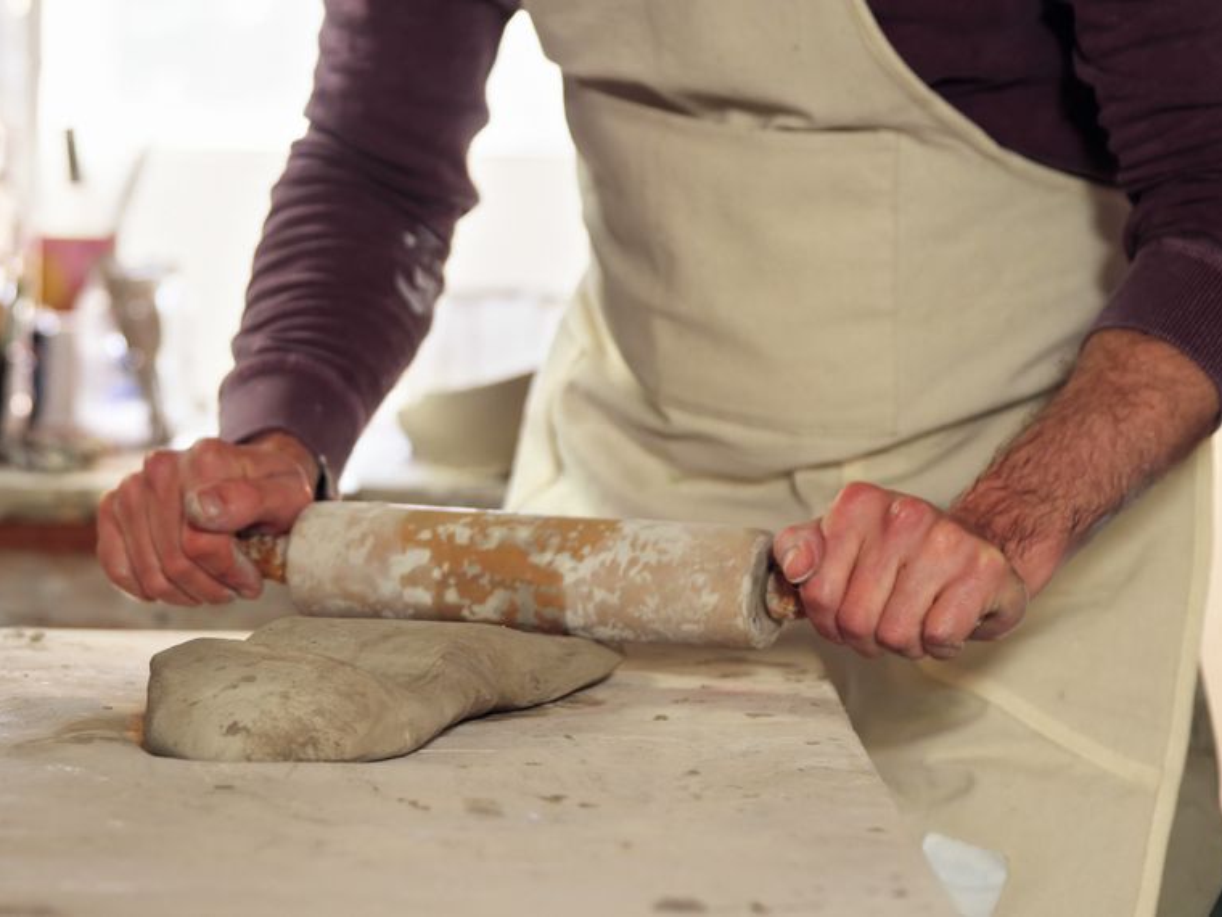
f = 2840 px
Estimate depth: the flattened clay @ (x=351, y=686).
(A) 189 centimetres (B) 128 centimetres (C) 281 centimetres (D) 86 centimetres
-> (B) 128 centimetres
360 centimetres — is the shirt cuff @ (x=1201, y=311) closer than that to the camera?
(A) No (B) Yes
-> (B) Yes
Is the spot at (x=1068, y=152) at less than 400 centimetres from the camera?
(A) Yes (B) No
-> (A) Yes
